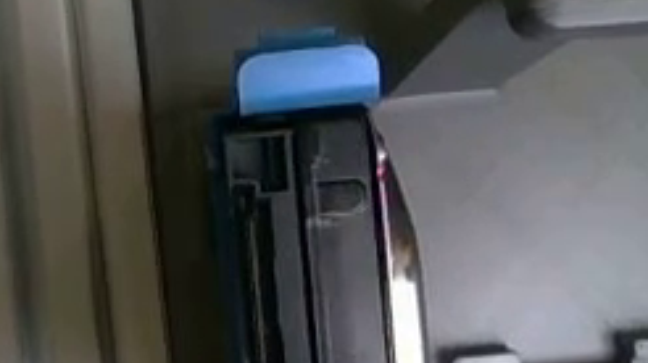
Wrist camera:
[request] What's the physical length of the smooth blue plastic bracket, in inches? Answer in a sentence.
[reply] I'd guess 0.6 inches.
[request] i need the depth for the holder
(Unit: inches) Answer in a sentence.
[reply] The holder sits about 10.7 inches away.
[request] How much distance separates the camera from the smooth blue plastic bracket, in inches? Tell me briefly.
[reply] Close to 4.5 inches.
